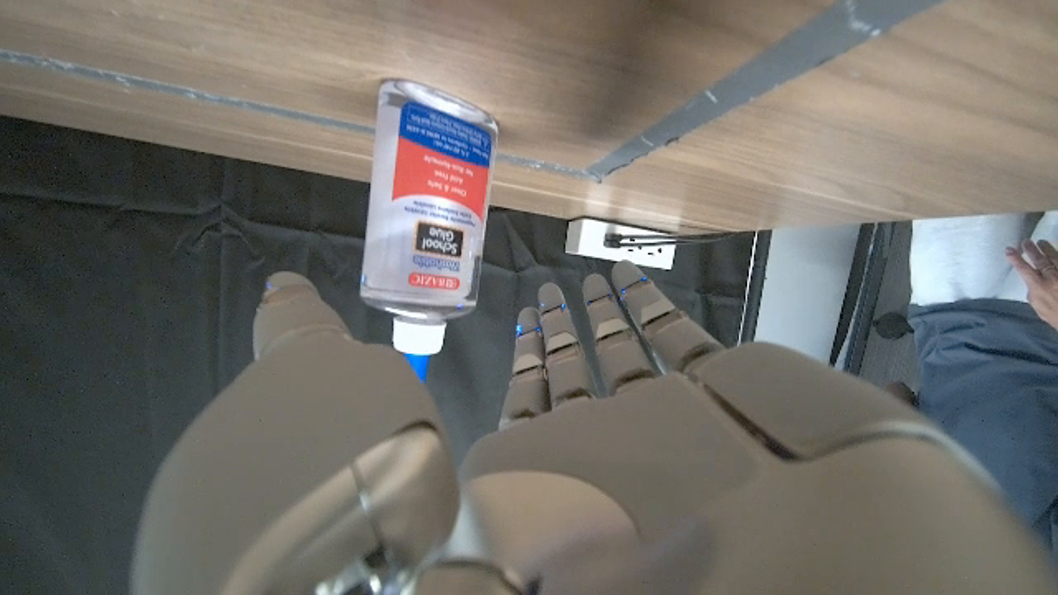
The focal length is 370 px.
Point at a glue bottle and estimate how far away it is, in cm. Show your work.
Pixel: (428, 209)
Edge pixels: (367, 224), (482, 235)
Size in pixels = √((482 - 367)² + (235 - 224)²) = 116 px
Real size ≈ 5.6 cm
Depth = focal length · real size / size in pixels = 370 · 5.6 / 116 = 17.9 cm
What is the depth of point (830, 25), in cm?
9.4
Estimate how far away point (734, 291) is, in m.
0.572
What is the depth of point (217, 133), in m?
0.343
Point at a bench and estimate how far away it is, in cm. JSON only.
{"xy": [695, 99], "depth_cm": 14.2}
